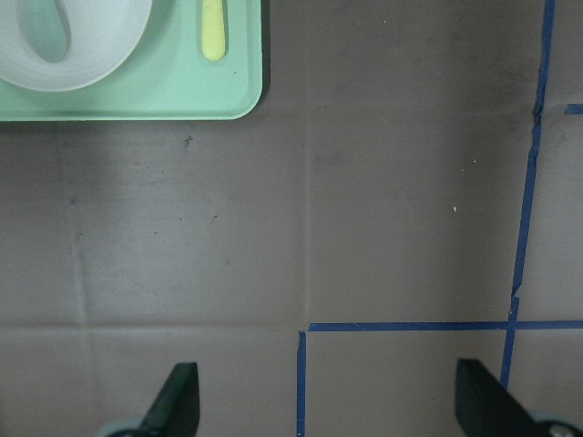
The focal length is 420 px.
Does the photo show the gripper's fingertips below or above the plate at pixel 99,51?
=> below
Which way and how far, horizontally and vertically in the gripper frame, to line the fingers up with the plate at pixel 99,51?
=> 7.8 inches to the left / 7.6 inches up
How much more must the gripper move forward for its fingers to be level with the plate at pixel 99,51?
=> about 10.3 inches
